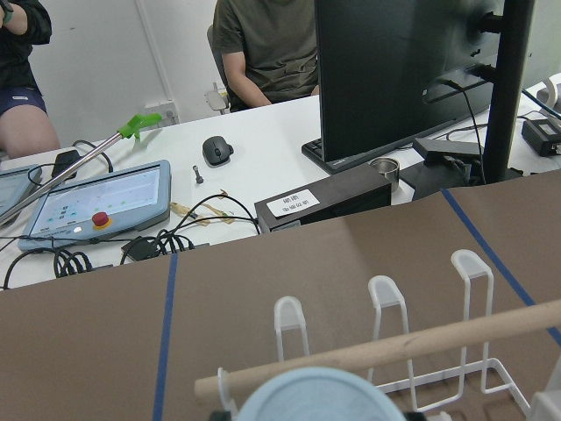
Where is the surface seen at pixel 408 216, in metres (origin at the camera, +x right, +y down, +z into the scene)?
(0.175, 0.010, 0.563)

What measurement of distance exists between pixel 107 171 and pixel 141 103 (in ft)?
4.765

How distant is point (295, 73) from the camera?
61.07 inches

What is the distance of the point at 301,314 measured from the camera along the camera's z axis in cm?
26.9

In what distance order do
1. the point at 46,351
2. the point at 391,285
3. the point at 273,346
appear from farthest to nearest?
the point at 46,351, the point at 273,346, the point at 391,285

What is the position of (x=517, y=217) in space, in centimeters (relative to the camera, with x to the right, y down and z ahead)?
(30.8, 1.1, 52.8)

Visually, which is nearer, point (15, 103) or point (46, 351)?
point (46, 351)

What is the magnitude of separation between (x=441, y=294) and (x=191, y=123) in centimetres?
91.3

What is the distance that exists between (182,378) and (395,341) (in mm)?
277

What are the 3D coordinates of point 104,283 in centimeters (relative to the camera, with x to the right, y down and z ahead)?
(-24.0, 10.1, 55.0)

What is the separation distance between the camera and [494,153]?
65.2 centimetres

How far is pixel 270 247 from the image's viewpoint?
0.555 meters

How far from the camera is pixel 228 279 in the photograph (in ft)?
1.710

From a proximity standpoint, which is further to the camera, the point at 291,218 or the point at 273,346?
the point at 291,218

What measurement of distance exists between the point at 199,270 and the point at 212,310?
2.92 inches

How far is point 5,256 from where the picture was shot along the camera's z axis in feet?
2.634

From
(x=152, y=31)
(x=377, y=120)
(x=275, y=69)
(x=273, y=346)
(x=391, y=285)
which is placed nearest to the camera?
(x=391, y=285)

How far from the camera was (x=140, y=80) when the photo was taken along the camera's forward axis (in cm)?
224.9

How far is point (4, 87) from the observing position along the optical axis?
134.3 cm

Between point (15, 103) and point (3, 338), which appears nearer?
point (3, 338)

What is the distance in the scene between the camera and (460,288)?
0.456 metres

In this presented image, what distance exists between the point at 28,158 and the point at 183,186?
563mm

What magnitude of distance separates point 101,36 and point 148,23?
0.839 feet
